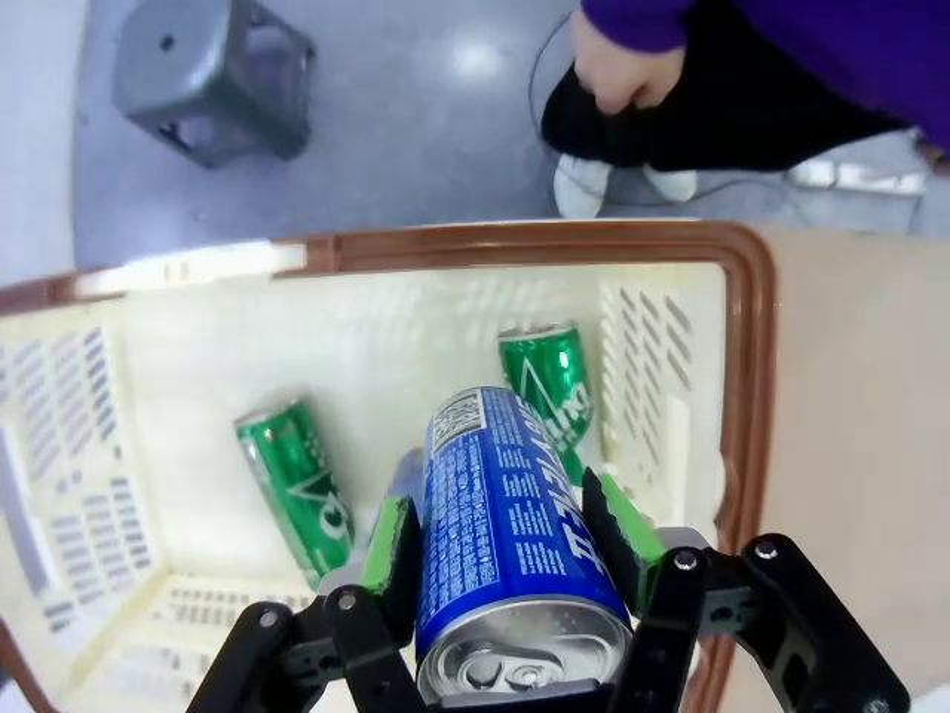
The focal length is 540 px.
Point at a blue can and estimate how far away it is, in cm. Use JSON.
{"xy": [503, 551], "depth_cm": 11.4}
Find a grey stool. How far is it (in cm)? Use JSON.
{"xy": [215, 76], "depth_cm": 76.2}
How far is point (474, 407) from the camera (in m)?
0.19
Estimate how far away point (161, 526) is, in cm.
38.6
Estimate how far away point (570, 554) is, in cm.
11.5
